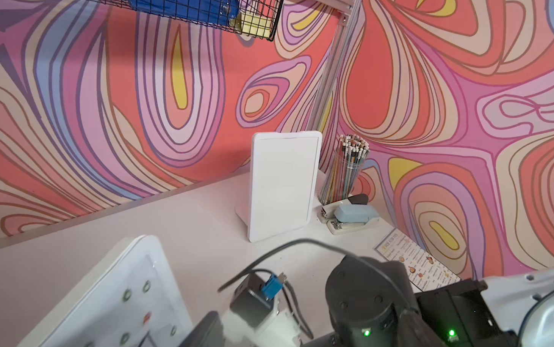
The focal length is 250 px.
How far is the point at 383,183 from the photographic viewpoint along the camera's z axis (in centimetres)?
76.0

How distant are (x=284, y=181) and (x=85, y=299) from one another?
419 millimetres

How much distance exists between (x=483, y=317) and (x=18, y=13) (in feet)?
2.059

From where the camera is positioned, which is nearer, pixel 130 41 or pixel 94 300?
pixel 94 300

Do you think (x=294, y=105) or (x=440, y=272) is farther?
(x=294, y=105)

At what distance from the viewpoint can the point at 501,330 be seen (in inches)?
7.77

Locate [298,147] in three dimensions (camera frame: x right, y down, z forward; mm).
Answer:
(49, -52, 536)

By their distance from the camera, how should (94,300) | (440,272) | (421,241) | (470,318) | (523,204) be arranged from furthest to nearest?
(421,241), (440,272), (523,204), (470,318), (94,300)

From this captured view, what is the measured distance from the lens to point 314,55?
751 millimetres

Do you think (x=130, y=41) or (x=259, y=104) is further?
(x=259, y=104)

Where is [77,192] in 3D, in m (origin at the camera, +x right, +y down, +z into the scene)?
(-0.367, 0.034, 0.524)

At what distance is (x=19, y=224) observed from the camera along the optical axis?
48.4cm

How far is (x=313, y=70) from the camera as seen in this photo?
2.562 ft

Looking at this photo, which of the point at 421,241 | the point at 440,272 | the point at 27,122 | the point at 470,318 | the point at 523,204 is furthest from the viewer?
the point at 421,241

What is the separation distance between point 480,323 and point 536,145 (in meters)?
0.495

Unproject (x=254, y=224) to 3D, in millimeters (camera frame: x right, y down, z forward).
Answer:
(-44, 100, 542)

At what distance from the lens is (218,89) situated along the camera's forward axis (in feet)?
2.013

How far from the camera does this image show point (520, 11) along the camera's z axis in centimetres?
46.1

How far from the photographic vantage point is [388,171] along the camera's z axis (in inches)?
29.03

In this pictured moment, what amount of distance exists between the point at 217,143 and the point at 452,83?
60.1 centimetres

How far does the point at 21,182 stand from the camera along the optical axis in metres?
0.460

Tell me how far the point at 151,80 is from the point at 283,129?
0.407 m

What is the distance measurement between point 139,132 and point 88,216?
18.0cm
